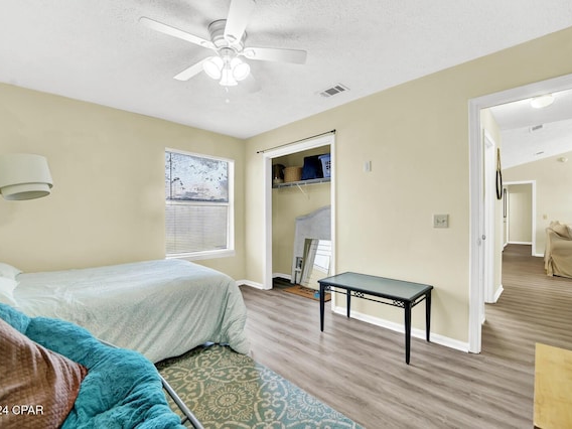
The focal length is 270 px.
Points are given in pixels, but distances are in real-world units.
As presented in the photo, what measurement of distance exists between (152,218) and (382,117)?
3110 millimetres

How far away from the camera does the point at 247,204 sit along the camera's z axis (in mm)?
4741

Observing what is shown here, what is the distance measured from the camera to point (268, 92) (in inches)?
117

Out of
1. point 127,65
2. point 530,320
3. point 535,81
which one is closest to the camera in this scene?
point 535,81

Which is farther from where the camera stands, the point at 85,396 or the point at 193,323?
the point at 193,323

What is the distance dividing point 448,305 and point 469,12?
7.57ft

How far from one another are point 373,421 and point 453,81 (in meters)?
2.77

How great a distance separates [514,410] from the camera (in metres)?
1.66

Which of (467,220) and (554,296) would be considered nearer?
(467,220)

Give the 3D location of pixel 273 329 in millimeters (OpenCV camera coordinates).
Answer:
(-130, 1230, 2934)

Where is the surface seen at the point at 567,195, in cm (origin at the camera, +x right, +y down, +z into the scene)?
(737, -49, 695)

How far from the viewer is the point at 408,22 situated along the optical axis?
187cm

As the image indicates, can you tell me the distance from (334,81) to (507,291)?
4200mm

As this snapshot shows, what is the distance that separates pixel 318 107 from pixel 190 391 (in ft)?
10.3

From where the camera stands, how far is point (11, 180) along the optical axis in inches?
84.0

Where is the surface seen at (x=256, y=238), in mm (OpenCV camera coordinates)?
(-490, 393, 4599)

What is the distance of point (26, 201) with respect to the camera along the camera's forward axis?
2847 millimetres

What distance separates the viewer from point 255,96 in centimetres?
307

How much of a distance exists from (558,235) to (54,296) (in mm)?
7903

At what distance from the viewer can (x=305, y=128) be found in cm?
378

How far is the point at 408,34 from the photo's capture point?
2000mm

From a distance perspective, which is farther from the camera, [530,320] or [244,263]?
[244,263]

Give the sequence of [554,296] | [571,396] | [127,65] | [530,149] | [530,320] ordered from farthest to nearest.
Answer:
[530,149]
[554,296]
[530,320]
[127,65]
[571,396]
